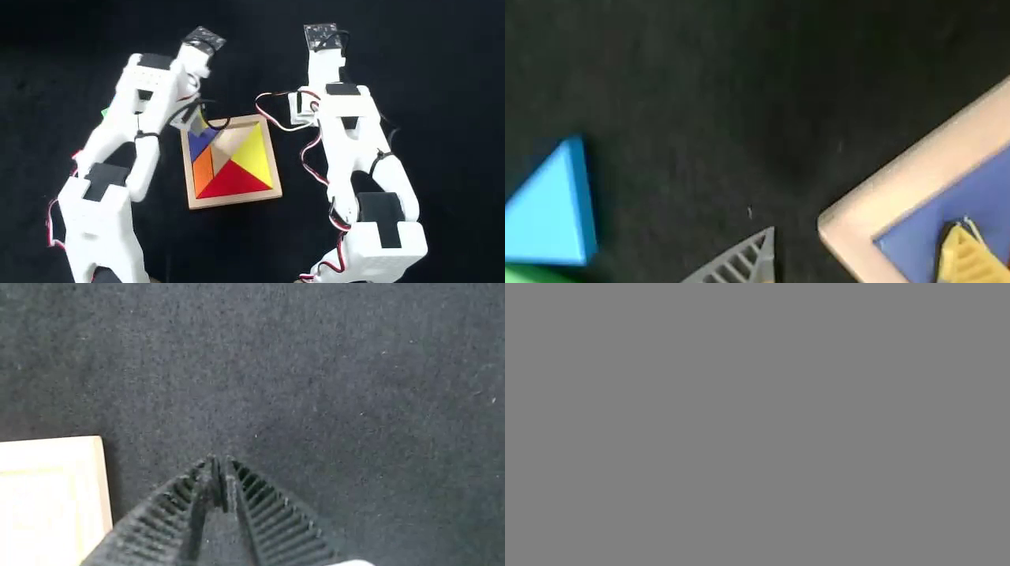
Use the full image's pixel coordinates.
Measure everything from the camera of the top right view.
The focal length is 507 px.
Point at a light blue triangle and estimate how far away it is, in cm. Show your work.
Pixel: (545, 212)
Edges: (518, 191), (591, 257)
Span in the image = sqrt((591 - 518)^2 + (257 - 191)^2) = 98 px
Actual span ≈ 2.5 cm
Depth = focal length * actual span / span in the image = 507 * 2.5 / 98 = 12.9 cm
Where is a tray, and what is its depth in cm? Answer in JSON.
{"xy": [909, 189], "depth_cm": 12.2}
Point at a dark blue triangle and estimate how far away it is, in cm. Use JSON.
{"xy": [998, 205], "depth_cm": 12.3}
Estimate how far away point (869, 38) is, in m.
0.118
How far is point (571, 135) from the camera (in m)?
0.131
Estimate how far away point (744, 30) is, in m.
0.119
